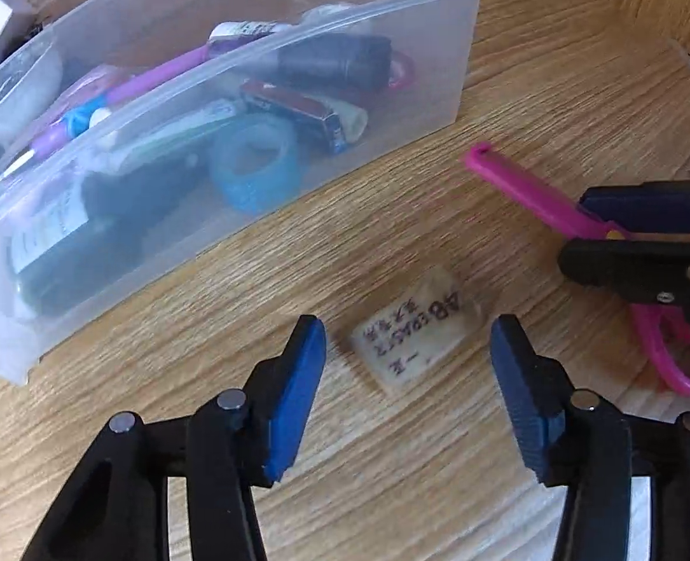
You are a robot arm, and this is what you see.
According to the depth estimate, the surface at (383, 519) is 10.6cm from the camera.
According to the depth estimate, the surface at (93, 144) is 8.4cm from the camera.
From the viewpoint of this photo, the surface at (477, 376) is 12.0cm away.
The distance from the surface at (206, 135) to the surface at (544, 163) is 13.7cm.
